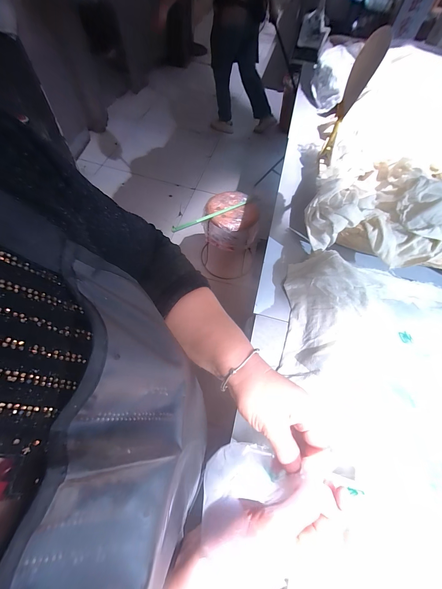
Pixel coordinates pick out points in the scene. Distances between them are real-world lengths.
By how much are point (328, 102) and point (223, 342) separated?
4.063 ft

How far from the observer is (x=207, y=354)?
0.30m

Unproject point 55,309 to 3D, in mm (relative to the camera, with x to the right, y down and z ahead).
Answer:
(-96, 9, 146)

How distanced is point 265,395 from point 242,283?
1.66 metres

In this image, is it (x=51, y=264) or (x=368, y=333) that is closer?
(x=51, y=264)

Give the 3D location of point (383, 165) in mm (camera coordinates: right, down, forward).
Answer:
(458, -365, 709)

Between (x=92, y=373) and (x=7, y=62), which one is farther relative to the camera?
(x=7, y=62)

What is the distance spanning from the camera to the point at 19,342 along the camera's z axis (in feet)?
0.42

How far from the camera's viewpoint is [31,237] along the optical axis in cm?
14.4

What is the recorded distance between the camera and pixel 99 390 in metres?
0.14

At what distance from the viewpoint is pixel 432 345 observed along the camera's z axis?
1.612 ft

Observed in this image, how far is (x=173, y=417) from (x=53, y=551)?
8.8 cm

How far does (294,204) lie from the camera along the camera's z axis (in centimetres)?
121.7

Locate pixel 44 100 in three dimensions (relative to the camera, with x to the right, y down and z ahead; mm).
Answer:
(-872, -959, 1242)

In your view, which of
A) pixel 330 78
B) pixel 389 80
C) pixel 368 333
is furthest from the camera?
pixel 330 78

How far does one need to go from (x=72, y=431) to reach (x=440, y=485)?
514 mm

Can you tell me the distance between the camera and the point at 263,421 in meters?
0.26

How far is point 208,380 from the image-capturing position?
1.494 feet

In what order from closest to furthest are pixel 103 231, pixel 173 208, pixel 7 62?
pixel 103 231 → pixel 7 62 → pixel 173 208

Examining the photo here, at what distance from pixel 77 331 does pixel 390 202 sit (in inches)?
28.92

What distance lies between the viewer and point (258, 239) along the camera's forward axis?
1705 mm

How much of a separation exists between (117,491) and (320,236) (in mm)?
631
